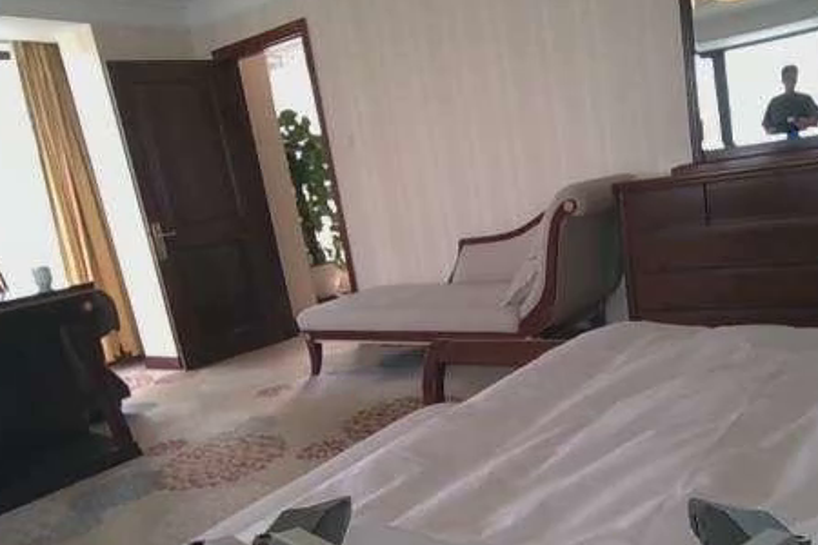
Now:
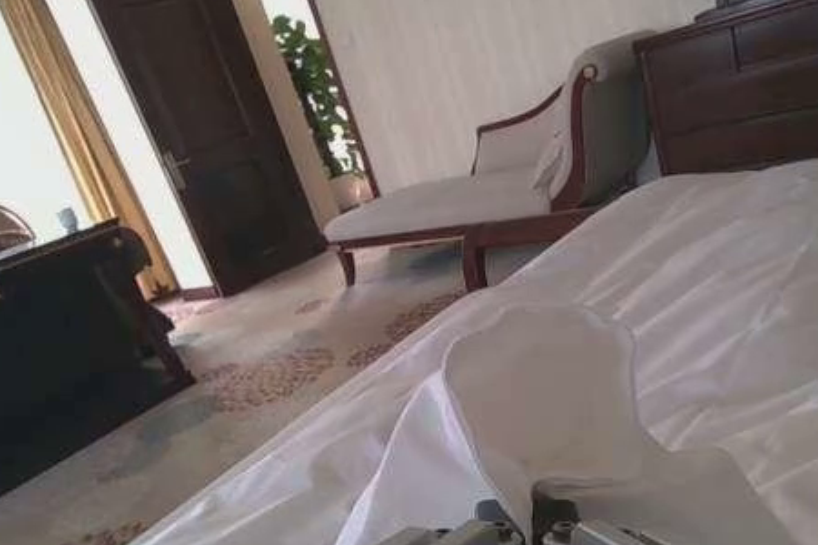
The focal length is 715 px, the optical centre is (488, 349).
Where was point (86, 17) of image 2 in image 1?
[100, 88]
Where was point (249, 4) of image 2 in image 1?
[260, 96]
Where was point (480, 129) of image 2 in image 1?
[462, 242]
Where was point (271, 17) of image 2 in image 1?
[279, 110]
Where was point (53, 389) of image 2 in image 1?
out of view
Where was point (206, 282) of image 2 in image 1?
[171, 352]
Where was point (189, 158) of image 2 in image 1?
[176, 231]
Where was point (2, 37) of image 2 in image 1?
[16, 95]
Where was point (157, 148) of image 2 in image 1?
[146, 217]
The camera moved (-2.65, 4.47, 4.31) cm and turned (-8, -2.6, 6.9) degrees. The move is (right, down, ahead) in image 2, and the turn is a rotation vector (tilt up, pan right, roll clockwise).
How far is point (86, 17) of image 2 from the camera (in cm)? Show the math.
Same point in image 1: (100, 88)
Lens distortion: small
Without the rotation = (100, 88) rotated by (8, 2.6, -6.9) degrees = (85, 26)
Disparity in y = 26 − 17 = 9 px, too small to triangulate
Estimated depth ≈ 423.6 cm
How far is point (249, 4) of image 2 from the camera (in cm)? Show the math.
Same point in image 1: (260, 96)
Lens distortion: small
Without the rotation = (260, 96) rotated by (8, 2.6, -6.9) degrees = (247, 12)
Disparity in y = 12 − 4 = 8 px, too small to triangulate
Estimated depth ≈ 481.0 cm
